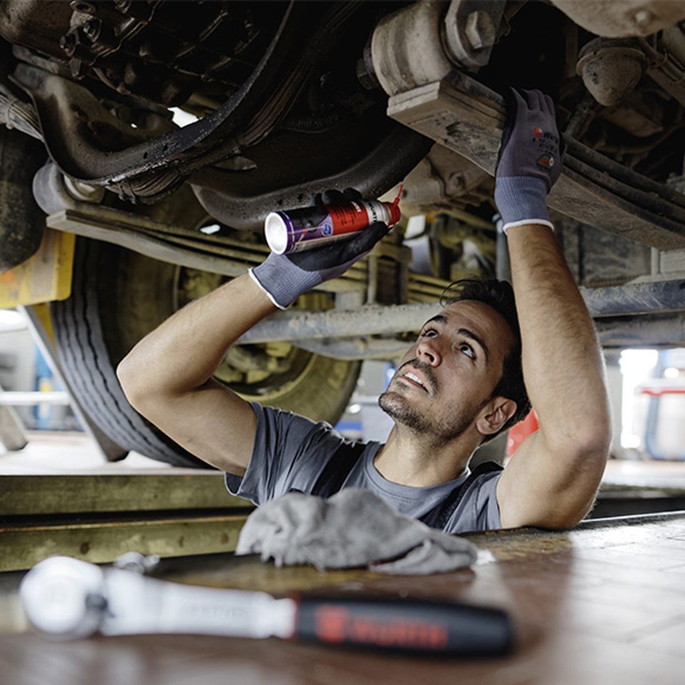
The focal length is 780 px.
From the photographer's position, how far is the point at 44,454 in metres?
4.29

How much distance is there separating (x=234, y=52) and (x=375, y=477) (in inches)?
38.4

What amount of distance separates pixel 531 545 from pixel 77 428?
11546mm

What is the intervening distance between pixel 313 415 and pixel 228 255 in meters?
1.24

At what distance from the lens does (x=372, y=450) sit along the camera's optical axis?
186 centimetres

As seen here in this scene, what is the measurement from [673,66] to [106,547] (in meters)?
2.28

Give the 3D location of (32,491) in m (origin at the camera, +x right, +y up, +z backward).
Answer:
(-1.06, -0.51, -2.65)

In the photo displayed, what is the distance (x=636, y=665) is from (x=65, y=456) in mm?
3707

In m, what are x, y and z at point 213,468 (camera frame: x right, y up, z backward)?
(-0.56, -0.55, -3.40)

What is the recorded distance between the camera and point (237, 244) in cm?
273

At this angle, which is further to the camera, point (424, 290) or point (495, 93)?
point (424, 290)

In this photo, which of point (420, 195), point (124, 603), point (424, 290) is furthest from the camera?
point (424, 290)

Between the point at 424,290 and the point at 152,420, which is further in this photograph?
the point at 424,290

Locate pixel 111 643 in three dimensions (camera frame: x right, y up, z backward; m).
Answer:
(-0.21, -0.28, -0.71)

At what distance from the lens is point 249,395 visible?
133 inches

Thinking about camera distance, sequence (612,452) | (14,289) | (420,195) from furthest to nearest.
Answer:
(612,452) → (14,289) → (420,195)

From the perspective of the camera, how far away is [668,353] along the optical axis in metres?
9.90

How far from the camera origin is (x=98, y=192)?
235cm

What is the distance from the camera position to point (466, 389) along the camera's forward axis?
1730mm

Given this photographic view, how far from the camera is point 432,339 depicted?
1.76 m

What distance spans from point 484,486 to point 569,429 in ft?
1.20

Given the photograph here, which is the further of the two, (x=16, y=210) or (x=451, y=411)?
(x=16, y=210)

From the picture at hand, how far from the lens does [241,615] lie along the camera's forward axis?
0.74m
